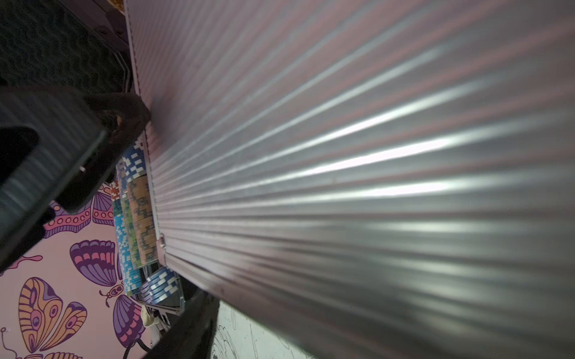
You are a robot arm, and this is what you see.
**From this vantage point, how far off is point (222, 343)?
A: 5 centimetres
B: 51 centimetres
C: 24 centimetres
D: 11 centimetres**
C: 24 centimetres

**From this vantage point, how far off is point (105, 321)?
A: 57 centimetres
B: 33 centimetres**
A: 57 centimetres

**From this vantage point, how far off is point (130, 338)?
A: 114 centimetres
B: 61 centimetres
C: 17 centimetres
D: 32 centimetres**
B: 61 centimetres

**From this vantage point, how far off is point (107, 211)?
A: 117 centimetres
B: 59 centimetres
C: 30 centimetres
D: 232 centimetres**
B: 59 centimetres

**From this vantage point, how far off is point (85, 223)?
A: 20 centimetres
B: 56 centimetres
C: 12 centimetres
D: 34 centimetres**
B: 56 centimetres

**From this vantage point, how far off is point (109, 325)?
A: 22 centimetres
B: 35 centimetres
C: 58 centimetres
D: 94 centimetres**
C: 58 centimetres

